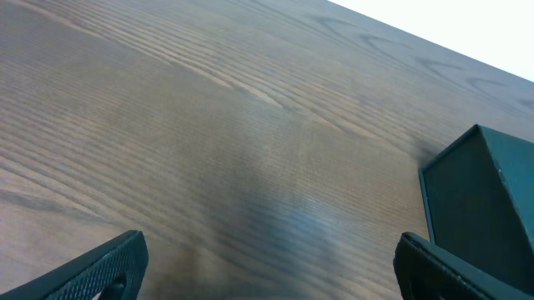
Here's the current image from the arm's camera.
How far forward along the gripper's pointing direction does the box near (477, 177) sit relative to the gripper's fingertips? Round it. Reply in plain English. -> Only counting the approach direction, the box near (477, 177) is forward of the fingertip plane by 0.12 metres.
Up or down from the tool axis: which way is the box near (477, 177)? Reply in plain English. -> To aim directly at the box near (477, 177), the end effector must shift, in its own frame, down.
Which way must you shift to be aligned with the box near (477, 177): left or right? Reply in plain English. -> Aligning the TCP with the box near (477, 177) requires a shift to the right.
